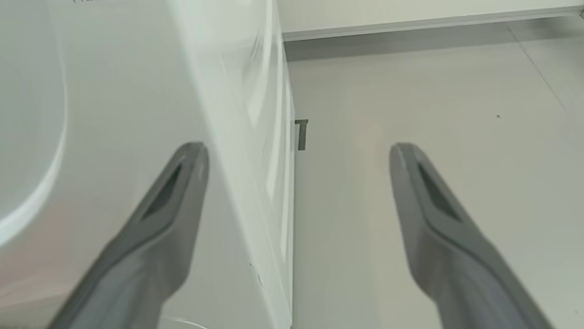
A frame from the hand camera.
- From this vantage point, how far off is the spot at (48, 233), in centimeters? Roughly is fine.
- 32 cm.
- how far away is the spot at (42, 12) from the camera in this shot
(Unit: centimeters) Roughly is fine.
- 23 cm.
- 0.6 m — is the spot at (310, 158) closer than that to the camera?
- No.
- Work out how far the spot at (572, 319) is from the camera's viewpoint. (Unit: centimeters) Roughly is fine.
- 50 cm.
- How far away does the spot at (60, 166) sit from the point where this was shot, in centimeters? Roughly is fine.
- 28 cm.
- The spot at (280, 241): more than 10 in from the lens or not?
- Yes.
